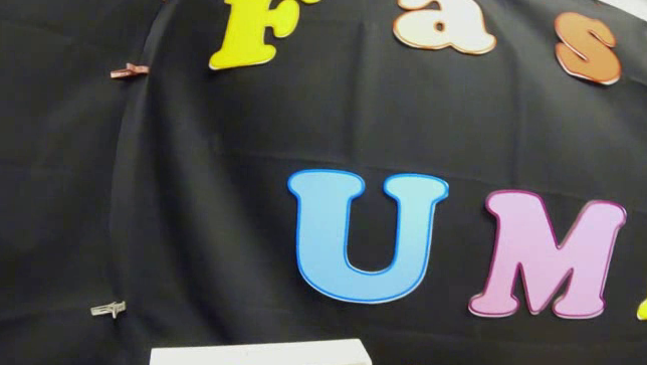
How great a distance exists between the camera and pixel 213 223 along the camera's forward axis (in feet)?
2.277

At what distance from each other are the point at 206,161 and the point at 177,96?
0.777ft

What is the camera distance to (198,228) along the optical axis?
696mm

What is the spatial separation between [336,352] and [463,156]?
1.625ft

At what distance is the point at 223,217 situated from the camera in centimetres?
69.9

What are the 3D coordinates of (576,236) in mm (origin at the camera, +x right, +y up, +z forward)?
(535, -104, 515)

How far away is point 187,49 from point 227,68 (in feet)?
0.588

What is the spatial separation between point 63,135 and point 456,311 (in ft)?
3.323

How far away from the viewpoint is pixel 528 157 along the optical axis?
1.853 feet

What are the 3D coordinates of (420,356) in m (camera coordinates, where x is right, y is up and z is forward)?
(0.213, -0.415, 0.570)

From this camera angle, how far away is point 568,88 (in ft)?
1.783

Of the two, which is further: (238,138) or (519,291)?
(238,138)

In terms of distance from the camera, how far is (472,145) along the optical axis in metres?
0.602

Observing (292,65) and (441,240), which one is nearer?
(441,240)

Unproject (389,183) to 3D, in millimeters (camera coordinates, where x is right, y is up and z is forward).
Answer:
(132, 0, 638)

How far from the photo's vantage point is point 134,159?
748 millimetres

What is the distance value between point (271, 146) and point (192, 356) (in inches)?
21.44

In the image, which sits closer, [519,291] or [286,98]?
[519,291]

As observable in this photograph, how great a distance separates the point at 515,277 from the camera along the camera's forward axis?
547 millimetres

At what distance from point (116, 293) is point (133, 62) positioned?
2.471 ft

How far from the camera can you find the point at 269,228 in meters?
0.690
